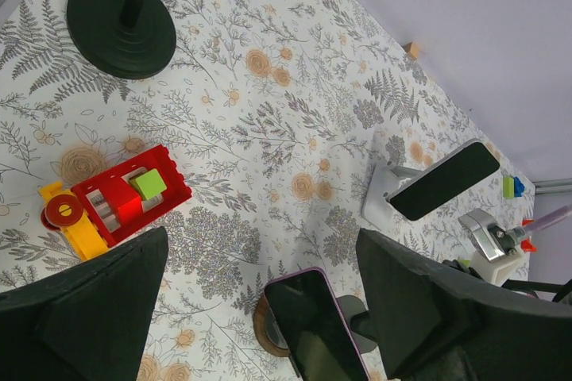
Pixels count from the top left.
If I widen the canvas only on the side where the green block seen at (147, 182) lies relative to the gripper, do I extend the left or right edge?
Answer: Left.
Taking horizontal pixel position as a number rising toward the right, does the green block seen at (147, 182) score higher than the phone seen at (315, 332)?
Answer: No.
